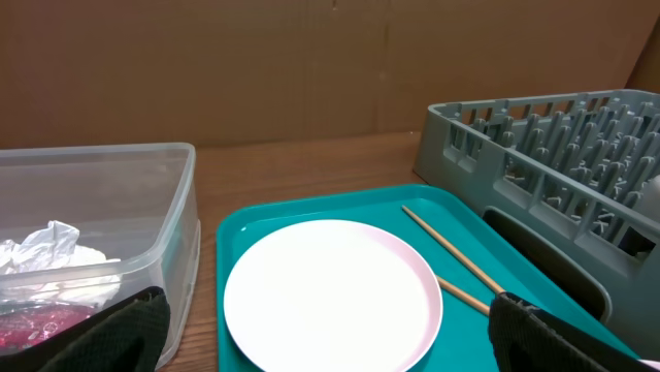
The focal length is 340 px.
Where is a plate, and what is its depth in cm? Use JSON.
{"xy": [333, 305], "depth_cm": 29.6}
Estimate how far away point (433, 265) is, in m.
0.350
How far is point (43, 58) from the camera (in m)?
0.468
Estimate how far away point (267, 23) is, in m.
0.521
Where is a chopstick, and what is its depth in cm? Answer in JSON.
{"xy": [468, 264], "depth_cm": 34.6}
